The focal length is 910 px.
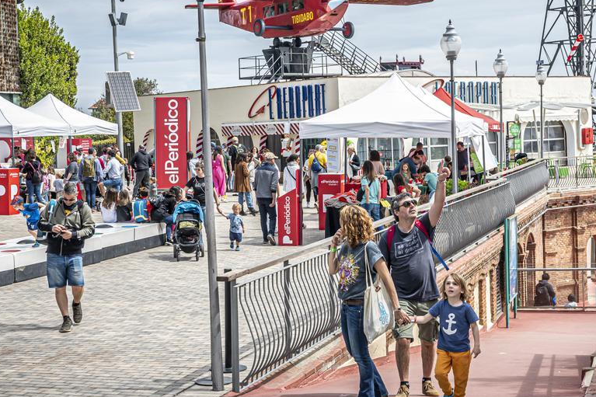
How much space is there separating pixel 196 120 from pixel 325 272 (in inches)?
1364

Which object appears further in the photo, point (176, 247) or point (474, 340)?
point (176, 247)

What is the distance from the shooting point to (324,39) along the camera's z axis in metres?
45.5

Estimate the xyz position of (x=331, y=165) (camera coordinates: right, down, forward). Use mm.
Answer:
(833, -813, 22681)

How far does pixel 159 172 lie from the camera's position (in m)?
18.8

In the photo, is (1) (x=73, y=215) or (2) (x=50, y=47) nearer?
(1) (x=73, y=215)

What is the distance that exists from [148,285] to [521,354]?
18.5 feet

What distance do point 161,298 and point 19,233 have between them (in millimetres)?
8286

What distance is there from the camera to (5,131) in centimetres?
2346

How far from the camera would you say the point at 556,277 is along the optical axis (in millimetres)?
35609

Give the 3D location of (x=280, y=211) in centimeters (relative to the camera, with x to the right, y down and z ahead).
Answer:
(-34, 25, 1753)

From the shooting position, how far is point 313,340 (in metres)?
9.64

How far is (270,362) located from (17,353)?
9.70ft

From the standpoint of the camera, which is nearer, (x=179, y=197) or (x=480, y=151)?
(x=179, y=197)

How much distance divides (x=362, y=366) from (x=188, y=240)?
9.27 m

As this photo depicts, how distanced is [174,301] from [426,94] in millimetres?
8627

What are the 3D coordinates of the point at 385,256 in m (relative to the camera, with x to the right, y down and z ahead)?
(0.76, 0.50, 7.87)

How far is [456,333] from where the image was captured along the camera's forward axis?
7.20 m

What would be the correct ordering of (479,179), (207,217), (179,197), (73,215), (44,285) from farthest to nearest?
(479,179)
(179,197)
(44,285)
(73,215)
(207,217)

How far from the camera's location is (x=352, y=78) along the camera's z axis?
3829 cm

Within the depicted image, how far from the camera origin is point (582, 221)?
3471 centimetres

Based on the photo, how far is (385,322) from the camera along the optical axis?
23.1ft

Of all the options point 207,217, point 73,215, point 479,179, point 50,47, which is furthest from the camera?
point 50,47
